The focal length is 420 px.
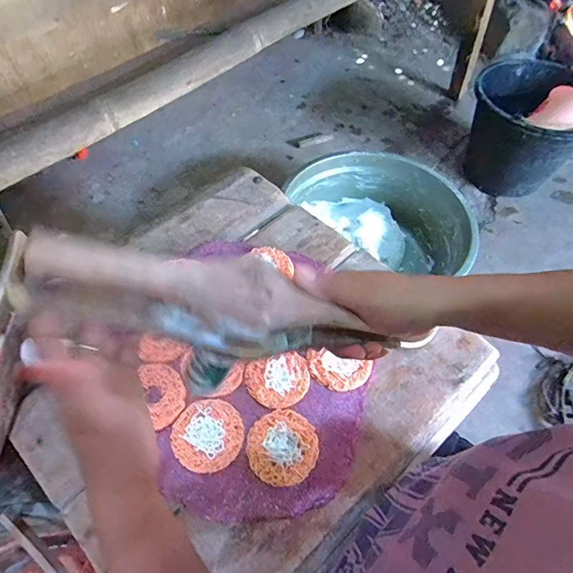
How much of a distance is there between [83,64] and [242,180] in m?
0.760

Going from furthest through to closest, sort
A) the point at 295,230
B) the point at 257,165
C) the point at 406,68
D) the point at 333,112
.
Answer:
the point at 406,68 → the point at 333,112 → the point at 257,165 → the point at 295,230

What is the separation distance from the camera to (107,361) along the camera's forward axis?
303 millimetres

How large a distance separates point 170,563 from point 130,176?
1104mm

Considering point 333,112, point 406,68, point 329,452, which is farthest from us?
point 406,68

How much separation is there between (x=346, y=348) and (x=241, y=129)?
116.4cm

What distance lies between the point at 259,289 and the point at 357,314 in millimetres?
81

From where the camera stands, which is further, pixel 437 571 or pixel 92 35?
pixel 92 35

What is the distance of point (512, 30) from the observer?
1.472 metres

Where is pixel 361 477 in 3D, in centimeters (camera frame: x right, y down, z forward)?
(8.5, 21.6, 47.5)

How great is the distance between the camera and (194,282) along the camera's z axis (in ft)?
0.865

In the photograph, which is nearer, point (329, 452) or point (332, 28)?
point (329, 452)

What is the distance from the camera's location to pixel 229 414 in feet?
1.652

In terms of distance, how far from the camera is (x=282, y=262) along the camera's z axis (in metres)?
0.622

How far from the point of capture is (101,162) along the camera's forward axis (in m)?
1.232

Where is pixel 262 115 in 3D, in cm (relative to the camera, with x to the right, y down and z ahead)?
(-7.7, -56.4, 138.3)

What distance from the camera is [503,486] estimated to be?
0.889 feet

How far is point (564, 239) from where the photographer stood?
1.106 metres

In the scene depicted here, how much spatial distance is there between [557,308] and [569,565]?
201mm

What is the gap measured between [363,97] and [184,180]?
2.281 ft

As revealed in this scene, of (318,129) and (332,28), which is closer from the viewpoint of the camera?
(318,129)

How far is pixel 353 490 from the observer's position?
46.7 centimetres

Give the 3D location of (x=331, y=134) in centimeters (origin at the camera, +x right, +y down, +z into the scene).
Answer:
(14.2, -48.1, 132.4)
